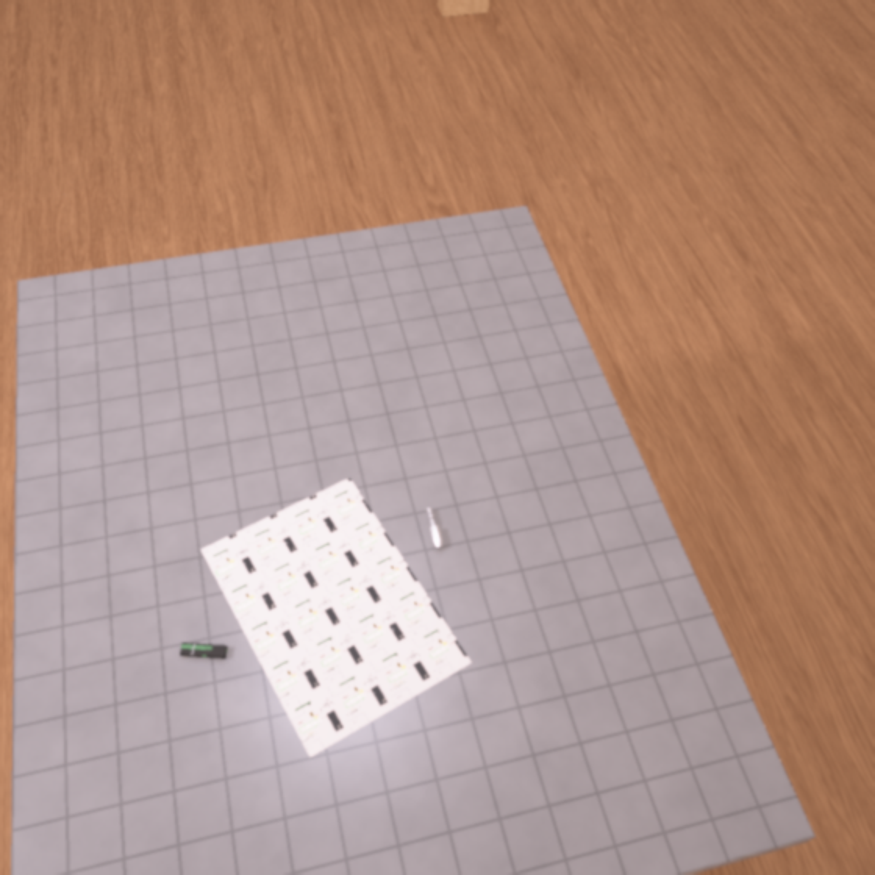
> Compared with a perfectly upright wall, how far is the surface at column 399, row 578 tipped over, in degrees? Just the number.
90
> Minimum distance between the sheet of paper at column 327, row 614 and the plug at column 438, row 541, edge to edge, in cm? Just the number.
4.2
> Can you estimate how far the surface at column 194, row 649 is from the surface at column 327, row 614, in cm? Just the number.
15.7
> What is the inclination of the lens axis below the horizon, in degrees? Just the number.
55
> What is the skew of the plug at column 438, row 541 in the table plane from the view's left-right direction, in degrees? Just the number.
77
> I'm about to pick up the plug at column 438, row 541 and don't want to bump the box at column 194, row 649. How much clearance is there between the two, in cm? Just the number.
27.6
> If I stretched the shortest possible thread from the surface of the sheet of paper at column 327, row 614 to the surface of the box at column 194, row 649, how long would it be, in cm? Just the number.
2.4
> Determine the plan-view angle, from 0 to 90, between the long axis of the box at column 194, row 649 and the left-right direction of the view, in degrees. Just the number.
3
